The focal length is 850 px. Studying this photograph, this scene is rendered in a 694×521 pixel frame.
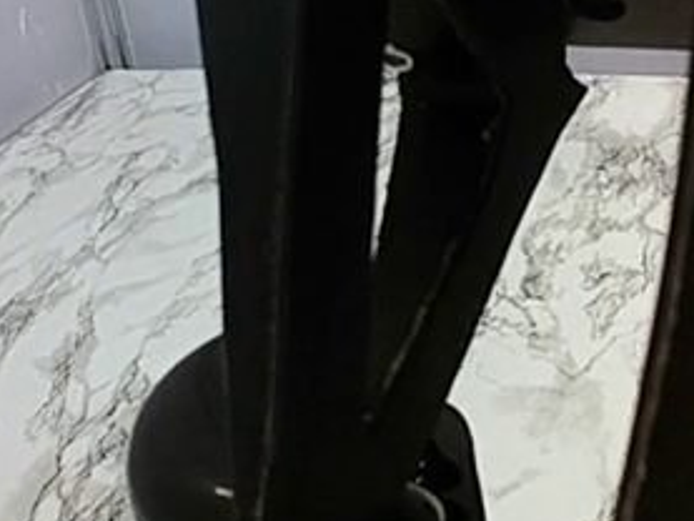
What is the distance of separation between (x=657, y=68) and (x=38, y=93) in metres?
0.63

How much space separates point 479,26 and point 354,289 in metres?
0.03

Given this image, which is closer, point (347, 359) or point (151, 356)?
point (347, 359)

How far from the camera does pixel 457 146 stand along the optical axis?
99 mm

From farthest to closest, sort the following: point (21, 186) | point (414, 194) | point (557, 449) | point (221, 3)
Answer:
point (21, 186) → point (557, 449) → point (414, 194) → point (221, 3)

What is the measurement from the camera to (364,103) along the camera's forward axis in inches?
2.67

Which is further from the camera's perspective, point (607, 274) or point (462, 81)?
point (607, 274)

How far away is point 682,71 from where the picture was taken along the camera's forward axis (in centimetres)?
67.3

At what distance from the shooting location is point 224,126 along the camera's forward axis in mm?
67

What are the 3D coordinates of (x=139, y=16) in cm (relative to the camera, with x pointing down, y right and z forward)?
(-27.5, -24.0, 92.1)

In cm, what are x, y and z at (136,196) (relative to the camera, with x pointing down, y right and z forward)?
(-4.7, -16.1, 63.4)

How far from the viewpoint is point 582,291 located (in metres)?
0.45

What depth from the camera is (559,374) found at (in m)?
0.40

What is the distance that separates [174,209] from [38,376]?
18.2cm

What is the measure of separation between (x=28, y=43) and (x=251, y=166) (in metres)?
0.86

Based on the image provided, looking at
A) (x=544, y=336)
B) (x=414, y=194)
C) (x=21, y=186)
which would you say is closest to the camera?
(x=414, y=194)

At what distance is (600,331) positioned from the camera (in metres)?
0.42

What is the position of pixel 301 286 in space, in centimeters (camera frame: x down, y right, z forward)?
(0.2, -0.4, 6.6)

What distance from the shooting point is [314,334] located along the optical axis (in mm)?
68

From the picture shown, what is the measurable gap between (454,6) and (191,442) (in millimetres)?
53

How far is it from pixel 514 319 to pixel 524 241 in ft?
0.24

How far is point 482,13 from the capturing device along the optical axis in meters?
0.09

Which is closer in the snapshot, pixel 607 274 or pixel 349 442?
pixel 349 442
